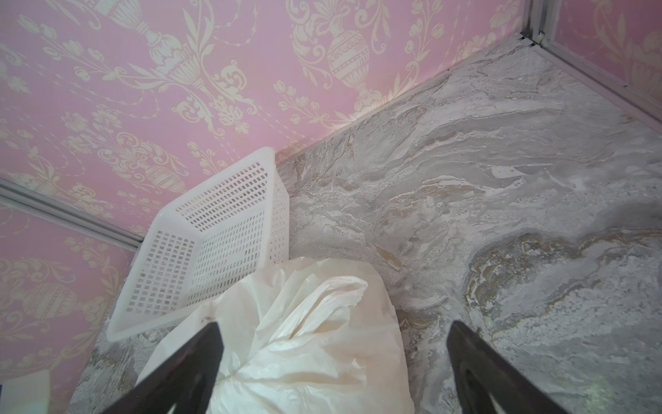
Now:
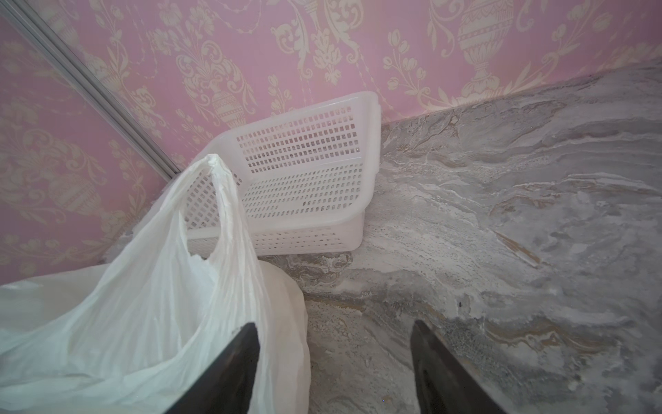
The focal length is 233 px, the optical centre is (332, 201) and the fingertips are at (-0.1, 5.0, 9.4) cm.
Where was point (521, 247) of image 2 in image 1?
[391, 255]
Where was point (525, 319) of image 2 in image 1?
[391, 315]
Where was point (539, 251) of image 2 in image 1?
[401, 256]
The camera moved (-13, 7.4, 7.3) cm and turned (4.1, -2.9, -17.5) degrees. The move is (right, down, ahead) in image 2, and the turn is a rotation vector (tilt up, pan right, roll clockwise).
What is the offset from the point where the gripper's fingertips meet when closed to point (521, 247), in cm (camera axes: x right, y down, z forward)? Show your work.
In image 1: (391, 255)
Lens distortion: small
With the camera's turn undone = (391, 255) rotated by (-4.1, 2.9, 17.5) degrees = (383, 291)
Shift in x = 383 - 521 = -138 px
Pixels from centre = 383 - 332 = 51 px
Depth = (focal length * move right - pixels from centre * move ahead) / shift = (233 * (-13) - 51 * 7.3) / (-138) = (-3029 - 372.3) / (-138) = -3401.3 / (-138) = 24.6 cm
Right of the camera ≈ 20.0 cm
Down from the camera ≈ 4.5 cm
Offset = (right, down, depth) - fingertips = (20.0, 4.5, 24.6) - (-0.1, 5.0, 9.4) = (20.1, -0.5, 15.2) cm
Is that point where the fingertips would close? no
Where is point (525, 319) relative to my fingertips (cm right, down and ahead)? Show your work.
In image 1: (391, 315)
Lens distortion: small
With the camera's turn undone = (391, 315) rotated by (-4.1, 2.9, 17.5) degrees = (364, 353)
Shift in x = 364 - 525 = -161 px
Pixels from centre = 364 - 332 = 32 px
Depth = (focal length * move right - pixels from centre * move ahead) / shift = (233 * (-13) - 32 * 7.3) / (-161) = (-3029 - 233.6) / (-161) = -3262.6 / (-161) = 20.3 cm
Right of the camera ≈ 16.8 cm
Down from the camera ≈ 9.7 cm
Offset = (right, down, depth) - fingertips = (16.8, 9.7, 20.3) - (-0.1, 5.0, 9.4) = (16.9, 4.7, 10.9) cm
Is that point where the fingertips would close? no
